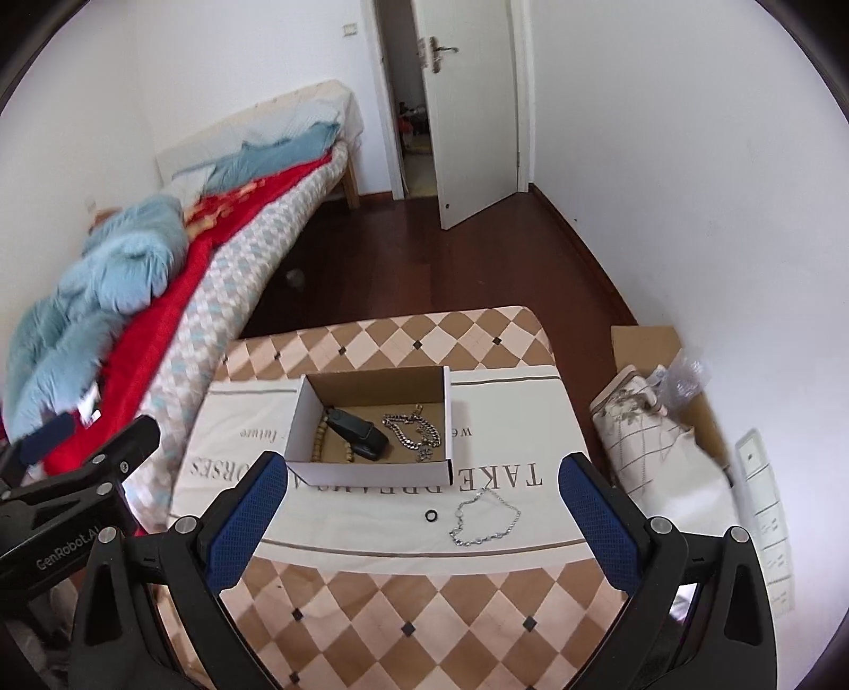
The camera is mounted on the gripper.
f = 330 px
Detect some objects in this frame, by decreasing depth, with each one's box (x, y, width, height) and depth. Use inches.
1. blue blanket: [203, 122, 137, 74]; 58.3 in
2. bed: [124, 81, 238, 451]; 28.8 in
3. open cardboard box: [611, 326, 118, 142]; 28.2 in
4. clear plastic bag: [657, 348, 54, 69]; 24.7 in
5. white fabric bag: [591, 367, 148, 169]; 21.6 in
6. open cardboard box: [284, 366, 169, 122]; 16.6 in
7. silver chain necklace: [382, 404, 59, 58]; 15.5 in

